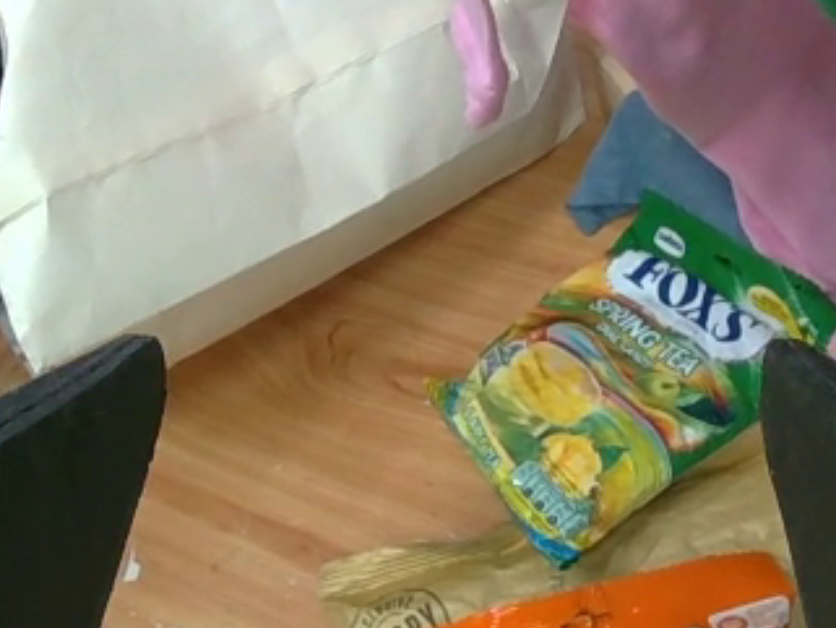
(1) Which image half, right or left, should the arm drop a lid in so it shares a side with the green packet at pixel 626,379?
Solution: Right
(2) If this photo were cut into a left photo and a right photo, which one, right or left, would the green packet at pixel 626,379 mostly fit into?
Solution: Right
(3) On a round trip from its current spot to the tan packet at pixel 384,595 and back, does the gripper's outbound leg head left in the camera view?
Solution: Yes
